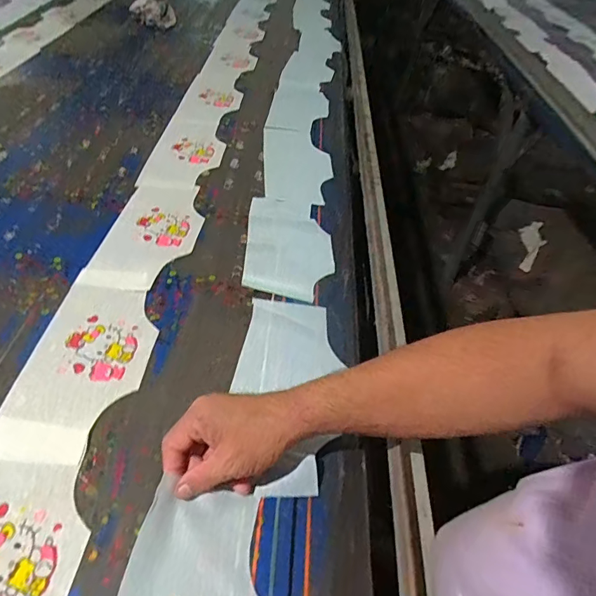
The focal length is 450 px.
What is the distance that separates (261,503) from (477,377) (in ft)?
0.766

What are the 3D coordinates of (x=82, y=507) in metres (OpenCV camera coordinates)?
(-0.202, 0.196, 0.411)

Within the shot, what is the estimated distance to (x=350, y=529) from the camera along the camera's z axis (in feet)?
1.471

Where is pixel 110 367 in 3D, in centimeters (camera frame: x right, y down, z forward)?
(-22.2, 8.2, 51.9)

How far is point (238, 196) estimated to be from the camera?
31.04 inches

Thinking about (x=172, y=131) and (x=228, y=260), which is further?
(x=172, y=131)

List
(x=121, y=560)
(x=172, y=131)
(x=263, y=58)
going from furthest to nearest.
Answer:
(x=263, y=58), (x=172, y=131), (x=121, y=560)

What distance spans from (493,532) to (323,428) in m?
0.155

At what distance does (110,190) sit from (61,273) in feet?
0.719

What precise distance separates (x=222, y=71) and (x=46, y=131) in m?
0.508

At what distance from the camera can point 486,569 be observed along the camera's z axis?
33.9 centimetres

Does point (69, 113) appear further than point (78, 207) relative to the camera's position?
Yes

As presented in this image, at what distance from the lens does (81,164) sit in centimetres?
81.3

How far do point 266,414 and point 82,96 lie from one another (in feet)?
3.181

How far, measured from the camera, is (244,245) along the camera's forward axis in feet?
2.320

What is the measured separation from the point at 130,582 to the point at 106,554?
36 millimetres

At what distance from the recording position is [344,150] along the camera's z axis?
3.347 feet

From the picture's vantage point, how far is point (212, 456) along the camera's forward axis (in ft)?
1.308

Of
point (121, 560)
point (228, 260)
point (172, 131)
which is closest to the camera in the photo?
point (121, 560)

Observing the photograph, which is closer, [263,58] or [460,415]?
[460,415]

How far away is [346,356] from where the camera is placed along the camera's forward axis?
1.904 ft

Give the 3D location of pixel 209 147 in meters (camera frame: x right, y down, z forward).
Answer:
(-0.181, -0.307, 0.904)

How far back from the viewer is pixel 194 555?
0.391 meters
